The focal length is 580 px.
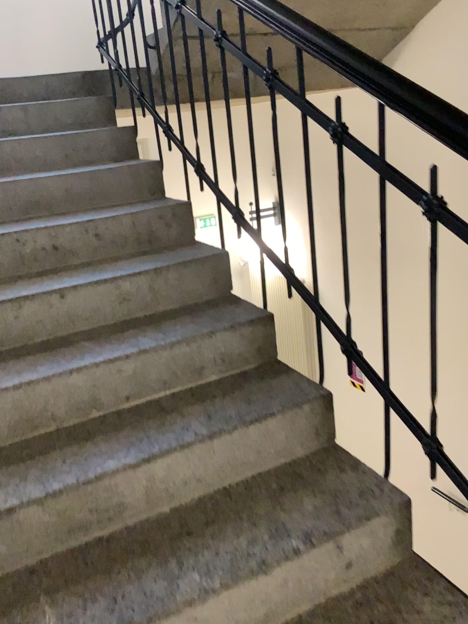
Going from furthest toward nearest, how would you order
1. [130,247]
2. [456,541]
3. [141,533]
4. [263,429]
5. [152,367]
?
[456,541] > [130,247] > [152,367] > [263,429] > [141,533]

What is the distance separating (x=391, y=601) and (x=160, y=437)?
0.63 metres

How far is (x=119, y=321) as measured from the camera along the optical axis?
1.89 metres

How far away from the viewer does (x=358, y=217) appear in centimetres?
454

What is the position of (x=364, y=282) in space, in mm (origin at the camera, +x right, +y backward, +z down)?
(1035, -4613, -230)

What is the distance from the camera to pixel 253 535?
1.30 metres

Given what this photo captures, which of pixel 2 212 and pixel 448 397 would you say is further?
pixel 448 397

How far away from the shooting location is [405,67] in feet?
11.7

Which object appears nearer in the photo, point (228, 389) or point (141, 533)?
point (141, 533)

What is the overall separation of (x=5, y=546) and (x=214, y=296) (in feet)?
3.37

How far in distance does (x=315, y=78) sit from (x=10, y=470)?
3.38 meters

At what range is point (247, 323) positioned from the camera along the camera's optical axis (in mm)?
1800

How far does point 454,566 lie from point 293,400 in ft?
9.98

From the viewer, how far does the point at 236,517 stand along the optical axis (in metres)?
1.37

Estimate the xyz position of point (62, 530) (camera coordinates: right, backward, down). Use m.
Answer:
(-0.38, -1.32, 0.49)

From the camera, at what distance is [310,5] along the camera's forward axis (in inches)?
114

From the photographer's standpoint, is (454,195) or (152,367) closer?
(152,367)

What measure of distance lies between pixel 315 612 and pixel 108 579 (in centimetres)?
45

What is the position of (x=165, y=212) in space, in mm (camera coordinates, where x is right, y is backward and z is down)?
(-258, -2199, -378)

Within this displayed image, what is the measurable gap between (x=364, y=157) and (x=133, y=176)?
136 cm

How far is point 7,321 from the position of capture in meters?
1.73

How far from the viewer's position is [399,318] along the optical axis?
429 cm

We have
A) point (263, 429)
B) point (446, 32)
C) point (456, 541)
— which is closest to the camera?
point (263, 429)
